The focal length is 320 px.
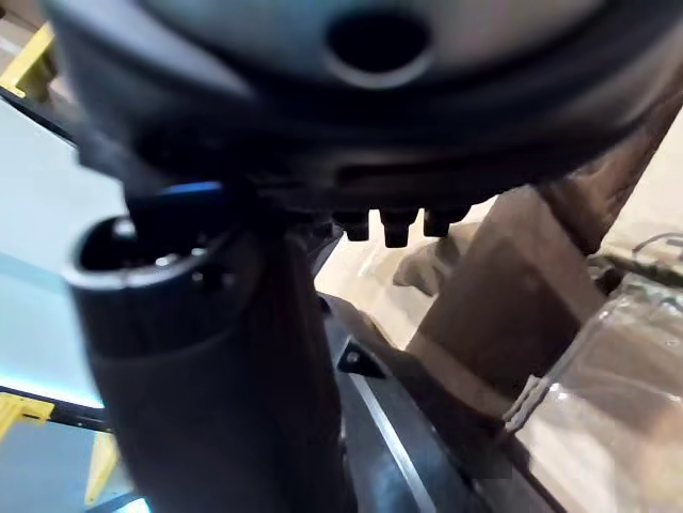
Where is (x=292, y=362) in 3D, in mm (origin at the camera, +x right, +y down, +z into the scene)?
(-11, 19, 61)

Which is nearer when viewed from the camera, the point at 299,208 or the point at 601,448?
the point at 299,208

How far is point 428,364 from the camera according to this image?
0.523 ft

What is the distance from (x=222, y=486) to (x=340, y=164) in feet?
0.197

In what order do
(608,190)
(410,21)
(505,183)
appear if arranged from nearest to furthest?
1. (410,21)
2. (505,183)
3. (608,190)

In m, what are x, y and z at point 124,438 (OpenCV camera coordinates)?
(-0.037, 0.030, 0.054)

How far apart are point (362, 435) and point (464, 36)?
11.7 cm

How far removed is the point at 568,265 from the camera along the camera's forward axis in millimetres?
144

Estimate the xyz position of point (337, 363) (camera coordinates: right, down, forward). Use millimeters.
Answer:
(-4, 44, 138)

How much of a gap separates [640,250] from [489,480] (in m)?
0.100

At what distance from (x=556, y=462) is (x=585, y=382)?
2.8cm

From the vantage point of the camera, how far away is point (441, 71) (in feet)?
0.144

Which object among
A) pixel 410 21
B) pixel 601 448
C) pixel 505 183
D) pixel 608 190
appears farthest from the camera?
pixel 608 190

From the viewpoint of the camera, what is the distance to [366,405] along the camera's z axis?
121 millimetres

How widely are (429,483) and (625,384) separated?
0.228 feet

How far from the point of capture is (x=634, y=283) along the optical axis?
11.7 centimetres

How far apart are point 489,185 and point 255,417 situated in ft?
0.198

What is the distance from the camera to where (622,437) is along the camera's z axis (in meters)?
0.096

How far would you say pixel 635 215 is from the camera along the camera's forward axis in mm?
126

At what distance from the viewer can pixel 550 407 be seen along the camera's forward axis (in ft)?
0.376

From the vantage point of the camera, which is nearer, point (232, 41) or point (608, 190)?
point (232, 41)

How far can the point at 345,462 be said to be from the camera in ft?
0.267

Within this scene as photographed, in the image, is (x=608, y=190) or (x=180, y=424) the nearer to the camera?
(x=180, y=424)
